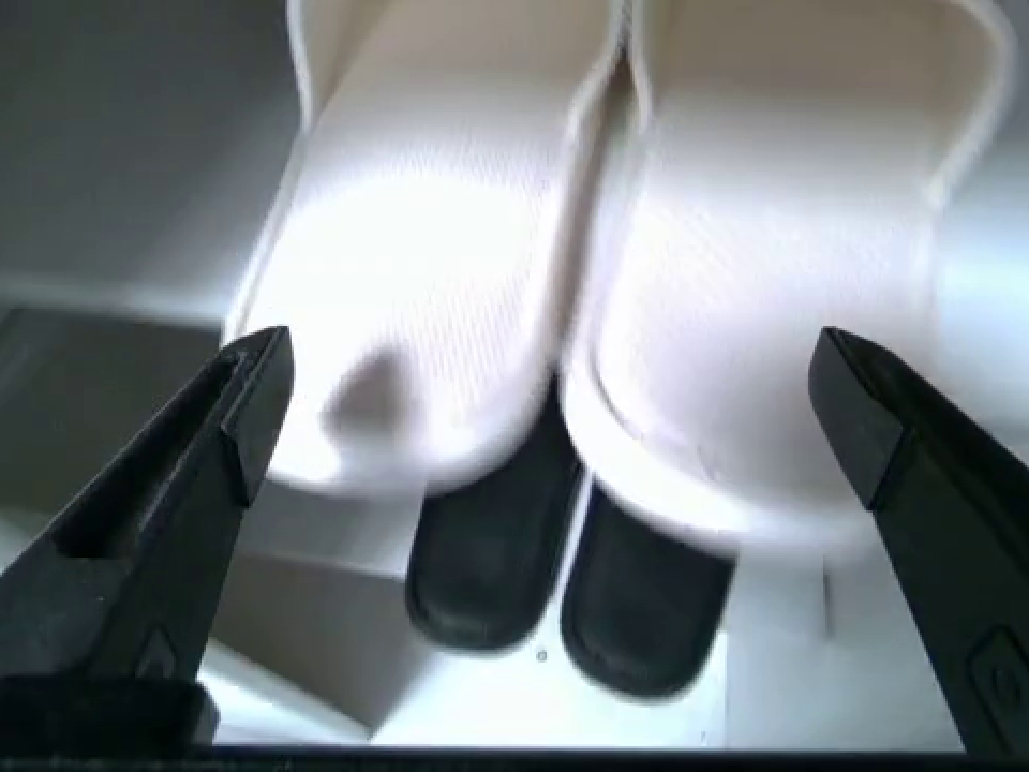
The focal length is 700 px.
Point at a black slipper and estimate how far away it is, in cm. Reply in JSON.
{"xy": [648, 588], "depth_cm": 37.0}
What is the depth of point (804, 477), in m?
0.132
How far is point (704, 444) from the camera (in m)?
0.133
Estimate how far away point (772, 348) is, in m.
0.144
